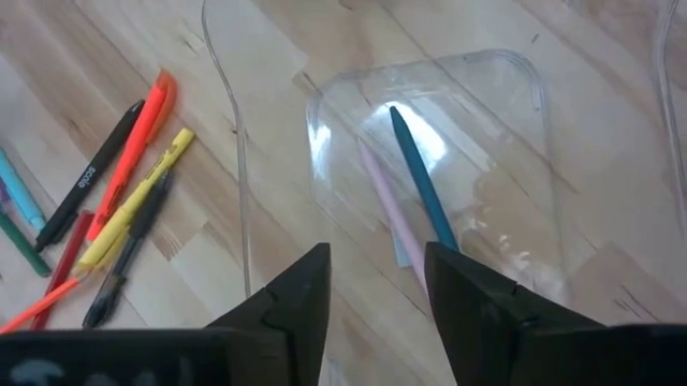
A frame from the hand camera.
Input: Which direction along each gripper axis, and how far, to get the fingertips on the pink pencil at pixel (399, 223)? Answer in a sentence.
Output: Move the gripper 2.4 cm right, 3.8 cm down and 10.4 cm forward.
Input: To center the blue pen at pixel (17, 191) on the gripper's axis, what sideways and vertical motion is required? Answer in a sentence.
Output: To center the blue pen at pixel (17, 191) on the tool axis, the gripper moves 27.0 cm left and 3.7 cm down.
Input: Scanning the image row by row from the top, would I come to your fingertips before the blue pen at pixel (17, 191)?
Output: No.
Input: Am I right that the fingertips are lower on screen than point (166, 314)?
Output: No.
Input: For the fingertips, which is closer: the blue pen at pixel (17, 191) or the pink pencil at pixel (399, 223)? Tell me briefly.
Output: the pink pencil
